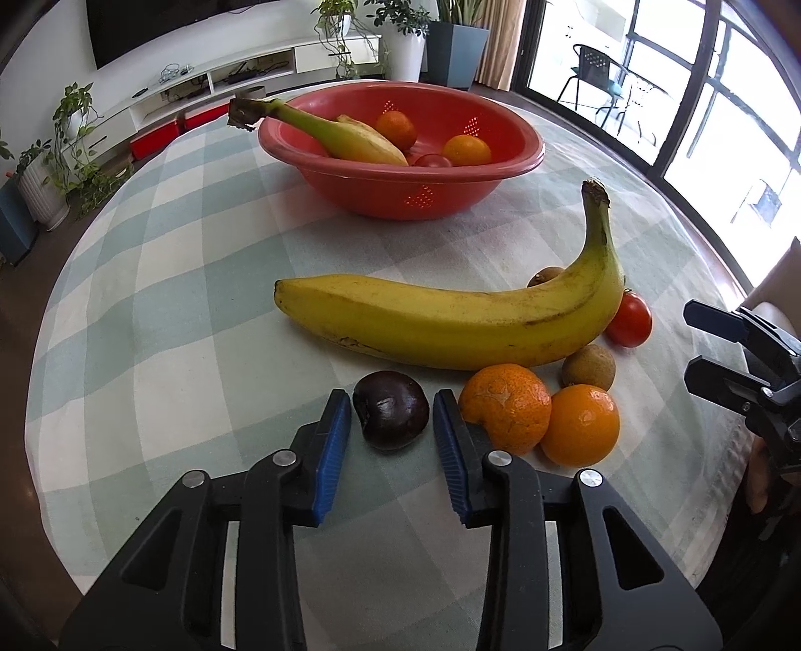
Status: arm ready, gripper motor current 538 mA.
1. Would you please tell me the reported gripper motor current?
538 mA.
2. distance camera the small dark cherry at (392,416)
10.9 centimetres
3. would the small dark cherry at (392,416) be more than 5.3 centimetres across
No
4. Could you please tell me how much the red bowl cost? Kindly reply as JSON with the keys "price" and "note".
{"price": null, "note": "The price of the red bowl can't be told from the photo."}
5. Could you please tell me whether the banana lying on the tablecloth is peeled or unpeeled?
The banana on the tablecloth is unpeeled.
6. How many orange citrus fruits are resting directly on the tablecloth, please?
Two orange fruits.
